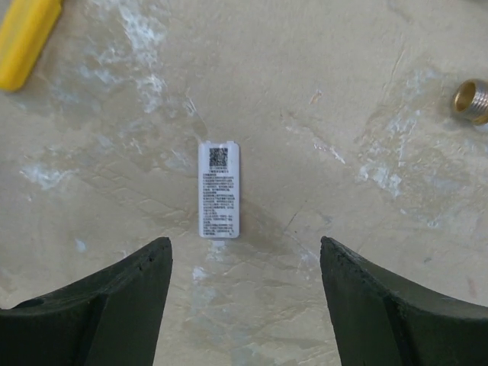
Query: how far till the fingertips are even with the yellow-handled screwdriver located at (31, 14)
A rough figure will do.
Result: 96 millimetres
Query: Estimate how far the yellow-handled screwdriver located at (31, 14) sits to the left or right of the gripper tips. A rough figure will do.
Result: 109 millimetres left
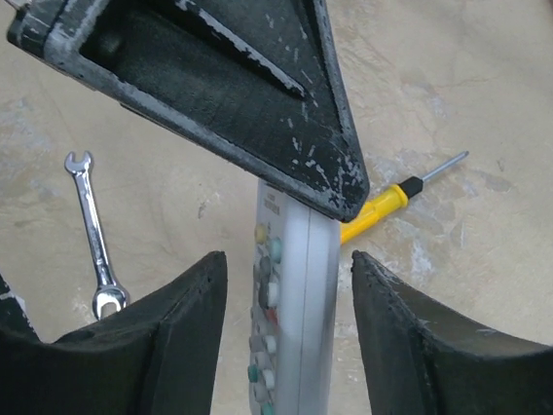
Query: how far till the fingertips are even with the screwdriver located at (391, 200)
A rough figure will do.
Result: 122 millimetres
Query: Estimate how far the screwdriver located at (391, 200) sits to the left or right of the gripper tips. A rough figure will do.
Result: 73 millimetres right
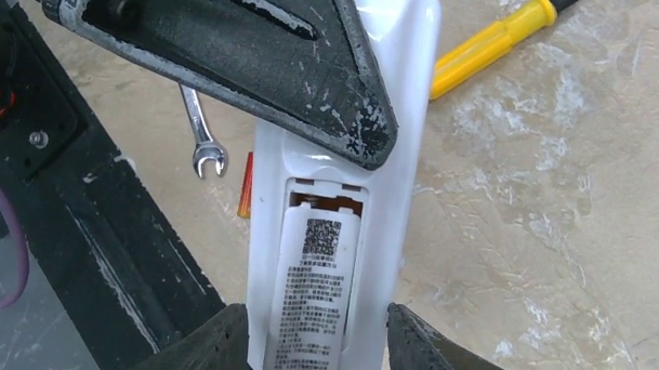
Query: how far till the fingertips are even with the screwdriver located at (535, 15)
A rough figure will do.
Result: 176 millimetres
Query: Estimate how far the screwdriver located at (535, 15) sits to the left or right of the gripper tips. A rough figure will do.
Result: 118 millimetres right
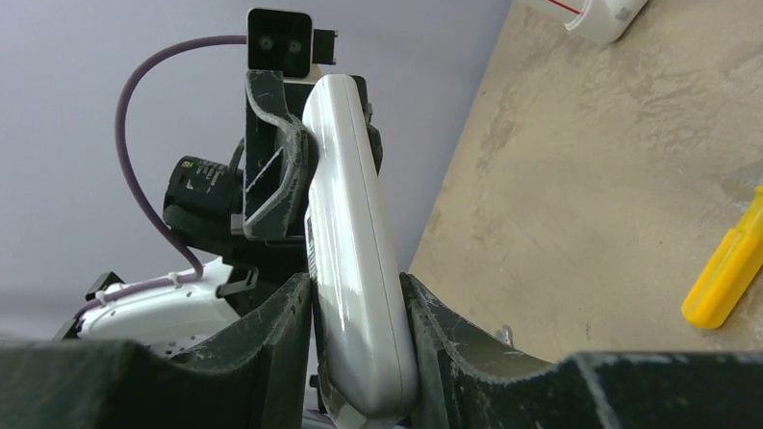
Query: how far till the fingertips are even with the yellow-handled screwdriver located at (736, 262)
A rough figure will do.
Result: 44 millimetres
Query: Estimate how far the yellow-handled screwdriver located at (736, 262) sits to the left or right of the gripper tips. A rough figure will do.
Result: 196 millimetres right
